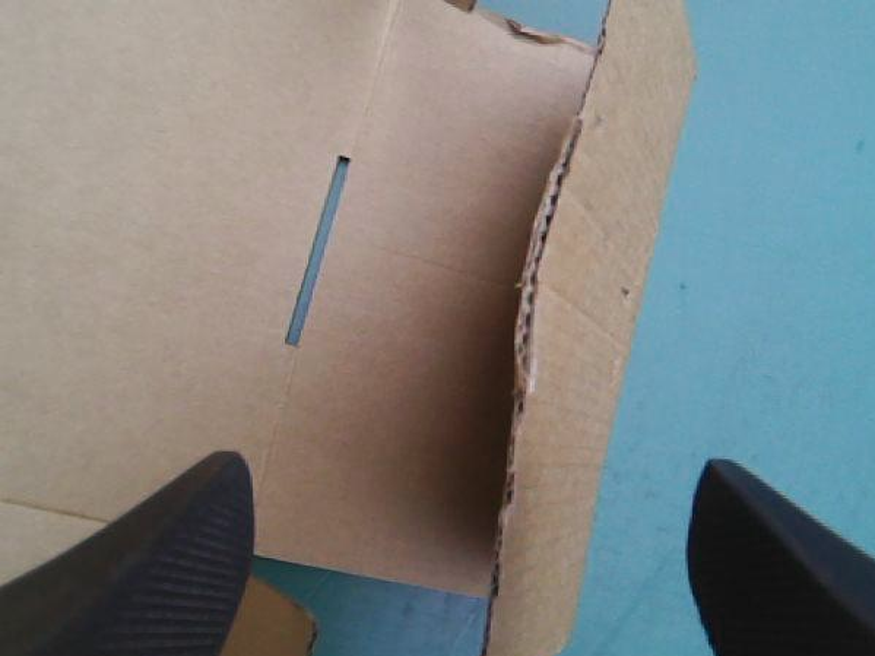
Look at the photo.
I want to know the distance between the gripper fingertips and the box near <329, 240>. That's about 12.3 centimetres.
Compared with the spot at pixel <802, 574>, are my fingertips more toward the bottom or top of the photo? The fingertips are nearer the top of the photo than the spot at pixel <802, 574>.
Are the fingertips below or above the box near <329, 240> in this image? In the image, the fingertips are below the box near <329, 240>.
